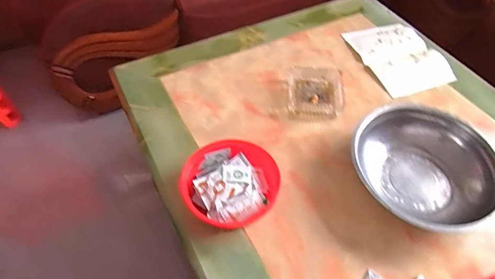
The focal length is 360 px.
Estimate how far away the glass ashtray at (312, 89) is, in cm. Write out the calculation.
Edges: (287, 92), (343, 92)
Real span ~ 12.3 cm
Span in pixels = 343 - 287 = 56 px
Distance from the camera = focal length * real span / span in pixels = 360 * 12.3 / 56 = 79.1 cm
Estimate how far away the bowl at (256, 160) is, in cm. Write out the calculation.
Edges: (178, 182), (280, 182)
Real span ~ 18.3 cm
Span in pixels = 280 - 178 = 102 px
Distance from the camera = focal length * real span / span in pixels = 360 * 18.3 / 102 = 64.6 cm
